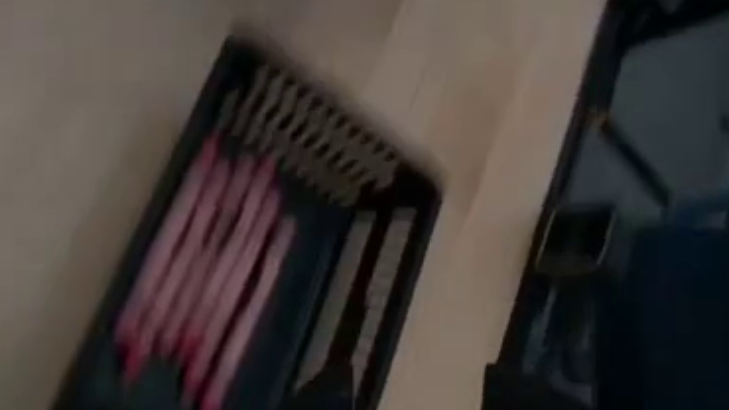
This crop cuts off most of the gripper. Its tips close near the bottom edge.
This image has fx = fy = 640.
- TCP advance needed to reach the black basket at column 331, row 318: 16.8 cm
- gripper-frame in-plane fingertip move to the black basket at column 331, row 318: Left by 2.6 cm, down by 5.7 cm
